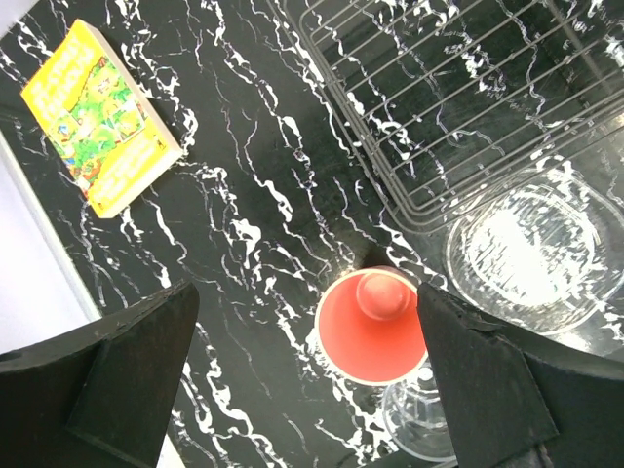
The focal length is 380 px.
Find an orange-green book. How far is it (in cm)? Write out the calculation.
Position in the image: (113, 143)
Endpoints: (52, 54), (144, 189)
Size in the image = √((144 - 52)² + (189 - 54)²) = 163 px
Real size ≈ 20.2 cm
Depth = focal length × real size / size in the image = 380 × 20.2 / 163 = 47.1 cm
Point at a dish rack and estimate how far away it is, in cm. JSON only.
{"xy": [453, 97], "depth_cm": 37.7}
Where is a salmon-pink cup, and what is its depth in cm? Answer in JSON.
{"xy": [367, 324], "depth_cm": 39.0}
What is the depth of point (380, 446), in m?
0.41
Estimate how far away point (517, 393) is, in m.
0.08
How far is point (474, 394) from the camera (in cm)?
9.7
